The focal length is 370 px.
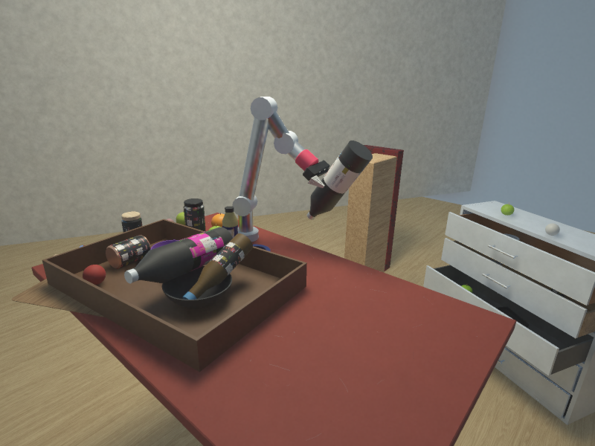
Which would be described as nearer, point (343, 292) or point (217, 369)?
point (217, 369)

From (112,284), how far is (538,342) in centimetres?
165.6

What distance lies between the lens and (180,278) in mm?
1005

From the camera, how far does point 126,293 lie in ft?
3.266

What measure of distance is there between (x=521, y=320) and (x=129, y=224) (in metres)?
1.883

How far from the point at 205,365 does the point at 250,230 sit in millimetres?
642

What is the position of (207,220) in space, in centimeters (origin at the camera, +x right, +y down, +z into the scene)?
(-37.1, -1.1, 153.8)

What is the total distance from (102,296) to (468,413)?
0.809m

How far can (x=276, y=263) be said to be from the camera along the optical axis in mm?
1078

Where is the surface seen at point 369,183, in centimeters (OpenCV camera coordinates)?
(37.3, -20.3, 193.2)

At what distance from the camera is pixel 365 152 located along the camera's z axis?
3.738 feet

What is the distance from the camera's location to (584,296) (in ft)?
4.823

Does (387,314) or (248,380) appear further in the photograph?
(387,314)

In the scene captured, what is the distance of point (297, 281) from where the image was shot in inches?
39.28

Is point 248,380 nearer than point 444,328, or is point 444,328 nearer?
point 248,380

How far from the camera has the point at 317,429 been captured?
62.0cm

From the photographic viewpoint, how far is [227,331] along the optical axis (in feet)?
2.576

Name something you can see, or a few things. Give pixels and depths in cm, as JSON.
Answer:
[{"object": "bottle", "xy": [339, 178], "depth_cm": 115.5}, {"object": "can", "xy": [127, 251], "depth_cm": 110.9}, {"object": "ball", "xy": [94, 274], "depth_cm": 100.4}, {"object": "jar", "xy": [194, 213], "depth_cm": 128.1}]
